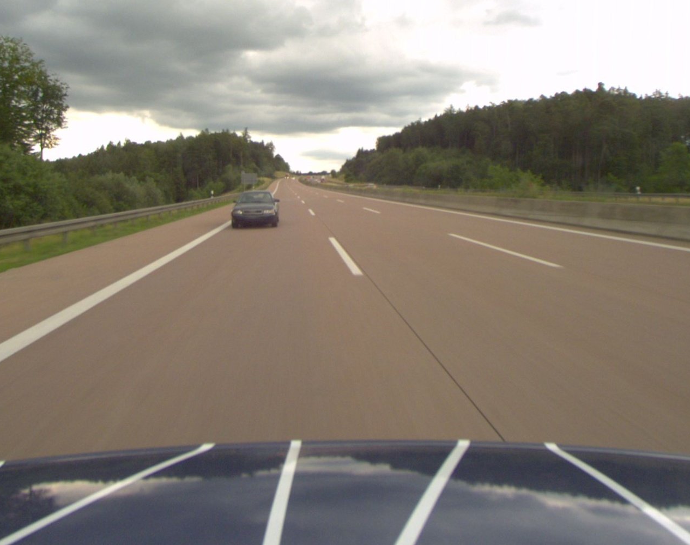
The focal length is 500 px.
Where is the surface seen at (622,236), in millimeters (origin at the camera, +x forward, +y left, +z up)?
(14795, -7681, 1100)

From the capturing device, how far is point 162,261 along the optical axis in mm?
11099

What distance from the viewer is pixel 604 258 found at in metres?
10.9

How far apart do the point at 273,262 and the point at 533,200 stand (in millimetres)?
13825

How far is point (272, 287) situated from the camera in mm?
8292

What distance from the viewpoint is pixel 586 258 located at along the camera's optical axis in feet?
35.9

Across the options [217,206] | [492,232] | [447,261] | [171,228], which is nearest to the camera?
[447,261]

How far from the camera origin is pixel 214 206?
117 ft

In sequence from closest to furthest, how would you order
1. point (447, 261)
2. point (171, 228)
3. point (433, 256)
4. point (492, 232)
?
point (447, 261), point (433, 256), point (492, 232), point (171, 228)

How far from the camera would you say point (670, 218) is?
43.1 ft

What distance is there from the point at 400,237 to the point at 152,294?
9.02 metres

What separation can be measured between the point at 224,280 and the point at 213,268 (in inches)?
53.9

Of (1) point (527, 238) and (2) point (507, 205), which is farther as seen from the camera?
(2) point (507, 205)

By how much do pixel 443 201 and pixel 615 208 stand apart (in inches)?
649

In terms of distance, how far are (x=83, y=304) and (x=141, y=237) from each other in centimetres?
988

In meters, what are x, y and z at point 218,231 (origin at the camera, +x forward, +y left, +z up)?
(18.16, 4.79, 1.56)

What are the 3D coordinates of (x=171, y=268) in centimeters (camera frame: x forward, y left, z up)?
(1018, 366, 8)

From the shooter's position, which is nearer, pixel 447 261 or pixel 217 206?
pixel 447 261

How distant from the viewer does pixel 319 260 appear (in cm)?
1106

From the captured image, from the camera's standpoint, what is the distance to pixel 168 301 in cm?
735

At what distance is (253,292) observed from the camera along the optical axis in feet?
25.9

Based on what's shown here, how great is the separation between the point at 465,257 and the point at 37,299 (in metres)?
8.26
